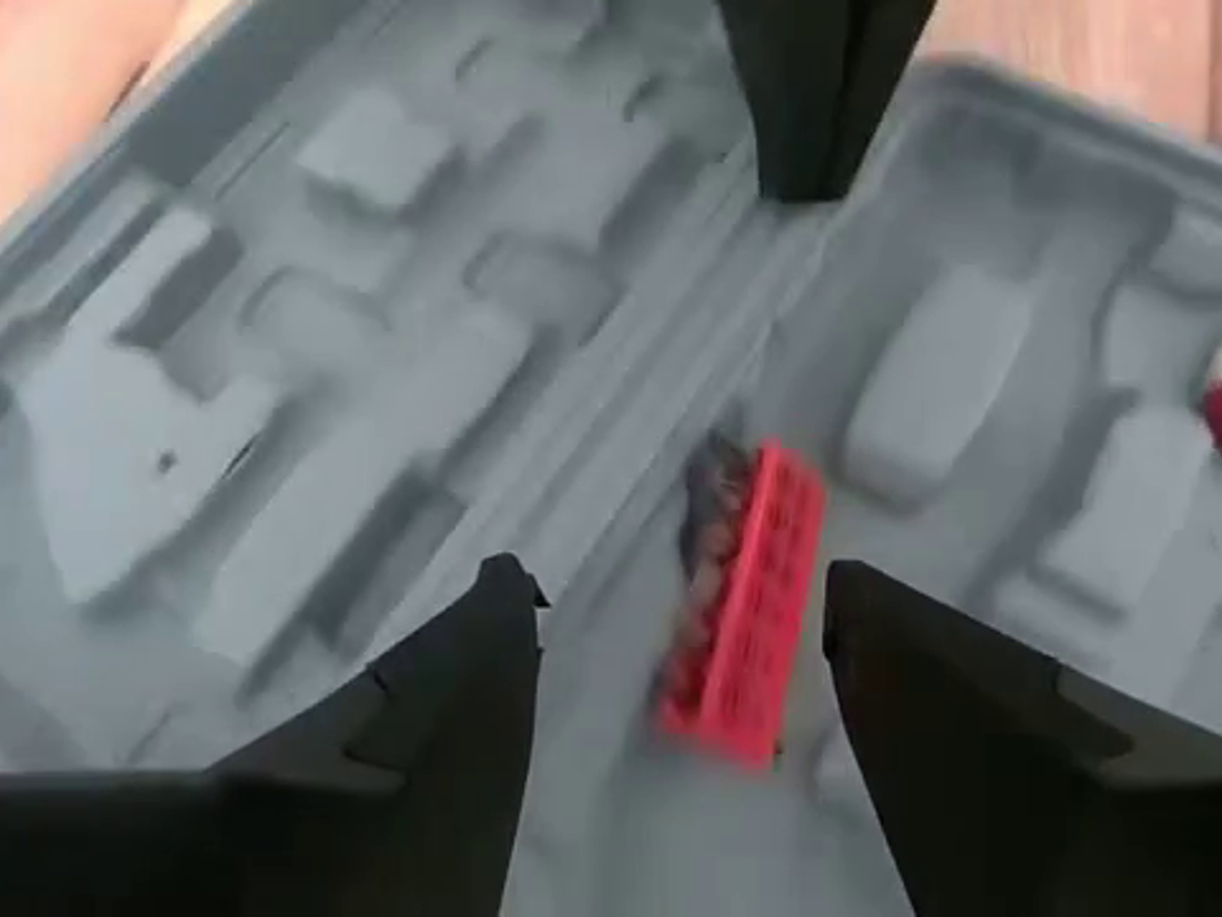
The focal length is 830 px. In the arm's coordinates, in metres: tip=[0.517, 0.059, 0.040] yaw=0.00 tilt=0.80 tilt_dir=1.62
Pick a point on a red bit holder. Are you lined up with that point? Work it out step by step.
Red bit holder: pixel (744, 602)
Spot straight below the gripper: (688, 648)
Offset right in the picture ≈ 0.009 m
Offset up in the picture ≈ 0.006 m
Picture right, in the arm's axes = (cos(yaw), sin(yaw)) = (cos(0.00), sin(0.00)) = (1.000, 0.000)
Picture up, in the arm's axes = (-sin(yaw), cos(yaw)) = (0.000, 1.000)
Move = offset right · picture right + offset up · picture up = 0.009 · (1.000, 0.000) + 0.006 · (0.000, 1.000) = (0.009, 0.006) m
New position = tip + move = (0.517, 0.059) + (0.009, 0.006) = (0.526, 0.065) m
Distance to move = √(0.009² + 0.006²) = 0.011 m
Lined up (within 0.02 m)? 0.011 < 0.02, so yes
